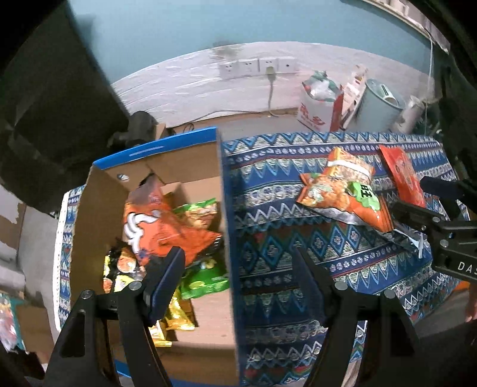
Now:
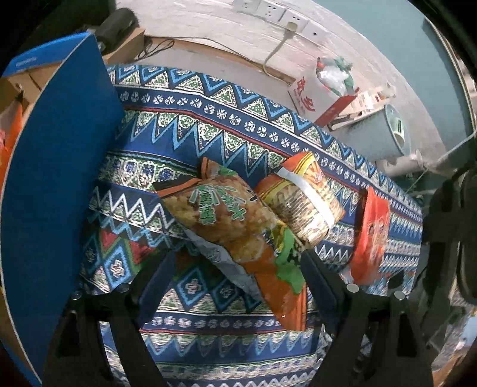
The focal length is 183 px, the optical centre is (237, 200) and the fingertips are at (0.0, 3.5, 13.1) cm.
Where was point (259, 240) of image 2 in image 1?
[344, 195]
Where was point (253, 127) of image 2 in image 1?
[303, 150]
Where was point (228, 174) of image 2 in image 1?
[316, 176]
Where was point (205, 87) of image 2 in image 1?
[268, 141]
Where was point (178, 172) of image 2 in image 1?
[284, 185]
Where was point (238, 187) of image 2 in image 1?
[323, 179]
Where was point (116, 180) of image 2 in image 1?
[249, 205]
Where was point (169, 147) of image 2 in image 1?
[272, 176]
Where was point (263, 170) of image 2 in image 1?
[320, 169]
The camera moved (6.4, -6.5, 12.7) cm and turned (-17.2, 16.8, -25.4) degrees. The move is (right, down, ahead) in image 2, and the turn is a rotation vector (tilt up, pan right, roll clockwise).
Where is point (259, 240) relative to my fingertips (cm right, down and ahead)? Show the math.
Same point in image 1: (344, 195)
Lens distortion: too large to triangulate
Depth ≈ 13.0 cm
Right of the camera = (x - centre x) * depth / focal length = (259 - 237) * 13.0 / 183 = 1.6 cm
Down from the camera = (y - centre y) * depth / focal length = (240 - 200) * 13.0 / 183 = 2.8 cm
From the fingertips = (right, down, depth) - fingertips = (1.6, 2.8, 13.0) - (0.0, 3.5, 13.1) = (1.6, -0.7, -0.1) cm
If I closed now, would that point be between the fingertips? yes
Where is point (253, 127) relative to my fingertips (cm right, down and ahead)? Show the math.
Same point in image 1: (303, 150)
Lens distortion: too large to triangulate
Depth ≈ 17.8 cm
Right of the camera ≈ 1.7 cm
Down from the camera ≈ -7.5 cm
From the fingertips = (right, down, depth) - fingertips = (1.7, -7.5, 17.8) - (0.0, 3.5, 13.1) = (1.7, -11.0, 4.7) cm
If I closed now, would that point be between the fingertips? no
